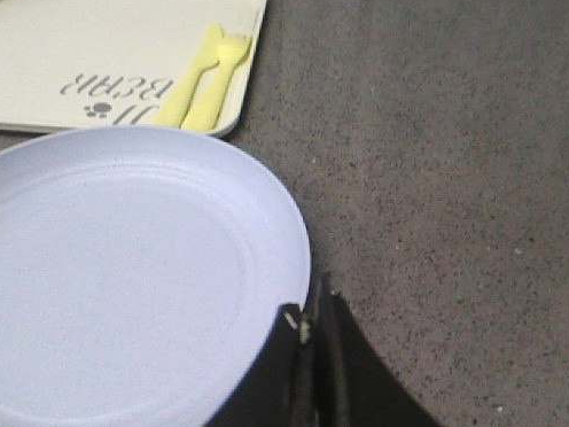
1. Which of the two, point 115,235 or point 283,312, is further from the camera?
point 115,235
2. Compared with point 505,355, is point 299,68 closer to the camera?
no
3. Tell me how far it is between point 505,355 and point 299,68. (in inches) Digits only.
11.4
